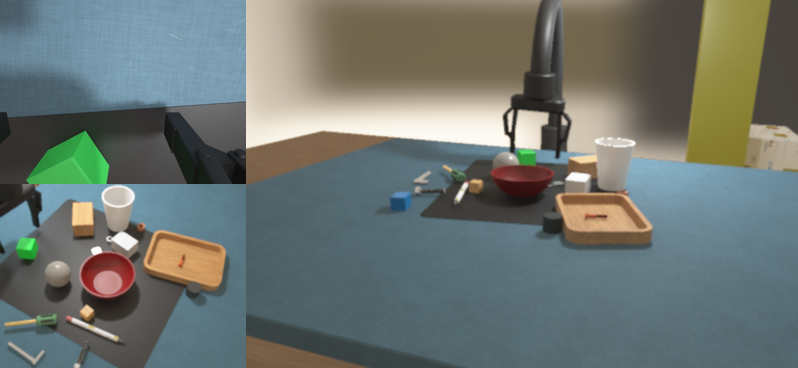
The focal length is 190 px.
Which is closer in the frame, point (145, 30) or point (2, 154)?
point (145, 30)

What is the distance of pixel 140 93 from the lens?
0.458 ft

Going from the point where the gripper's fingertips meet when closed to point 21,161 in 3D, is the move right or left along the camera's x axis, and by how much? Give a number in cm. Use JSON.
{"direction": "left", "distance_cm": 6.1}

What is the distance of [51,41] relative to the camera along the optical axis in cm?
13.2

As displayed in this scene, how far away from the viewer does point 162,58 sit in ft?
0.434

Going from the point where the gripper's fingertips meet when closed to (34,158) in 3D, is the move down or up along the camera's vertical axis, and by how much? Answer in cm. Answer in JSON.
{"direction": "down", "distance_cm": 3.4}

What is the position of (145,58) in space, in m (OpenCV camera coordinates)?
(0.016, -0.024, 0.133)

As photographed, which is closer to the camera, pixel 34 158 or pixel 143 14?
pixel 143 14

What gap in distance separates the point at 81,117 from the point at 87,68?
0.128 feet

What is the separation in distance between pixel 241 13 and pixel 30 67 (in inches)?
5.87

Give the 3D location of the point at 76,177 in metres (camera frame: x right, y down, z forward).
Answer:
(-0.029, 0.053, 0.117)

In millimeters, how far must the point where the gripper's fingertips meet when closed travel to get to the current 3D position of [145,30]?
74

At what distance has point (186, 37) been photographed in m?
0.128

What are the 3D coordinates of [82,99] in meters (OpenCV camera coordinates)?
(-0.031, 0.006, 0.142)

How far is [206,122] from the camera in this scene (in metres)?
0.143

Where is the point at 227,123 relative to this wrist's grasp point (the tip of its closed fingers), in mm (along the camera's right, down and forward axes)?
(102, 3, 16)

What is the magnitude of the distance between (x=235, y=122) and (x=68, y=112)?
127mm

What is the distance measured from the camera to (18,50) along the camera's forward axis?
13.4 cm

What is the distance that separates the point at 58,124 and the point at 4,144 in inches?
1.93

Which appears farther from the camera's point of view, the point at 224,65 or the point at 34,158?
the point at 34,158

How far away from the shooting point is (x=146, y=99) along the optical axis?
5.54 inches

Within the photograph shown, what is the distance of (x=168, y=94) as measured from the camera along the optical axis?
13.9 centimetres

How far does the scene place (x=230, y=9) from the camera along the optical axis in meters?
0.122
